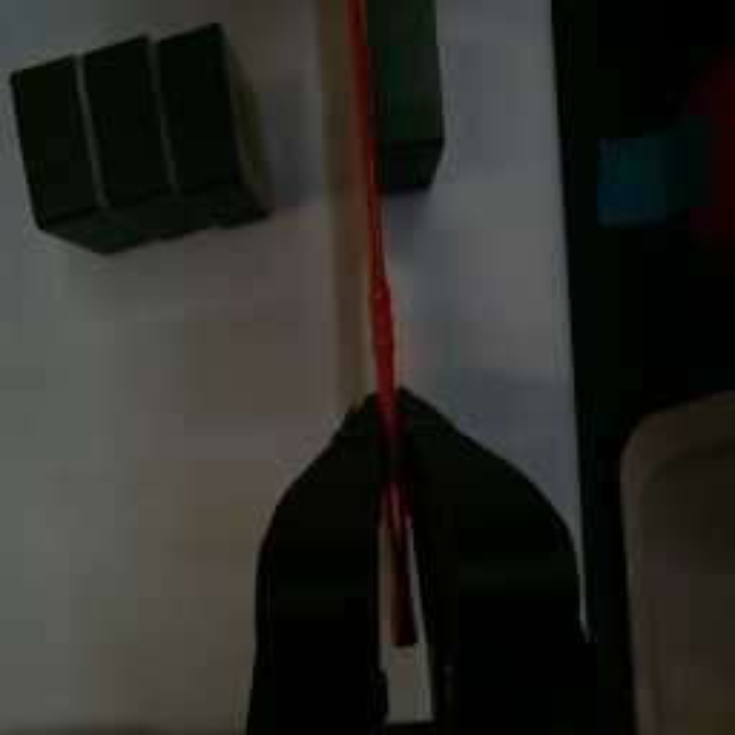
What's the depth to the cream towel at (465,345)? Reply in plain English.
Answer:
No cream towel in view, so I can't say.
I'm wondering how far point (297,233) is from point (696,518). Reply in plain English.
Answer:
Looks like 0.170 metres.
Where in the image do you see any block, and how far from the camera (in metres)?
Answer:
(139,130), 0.127 metres
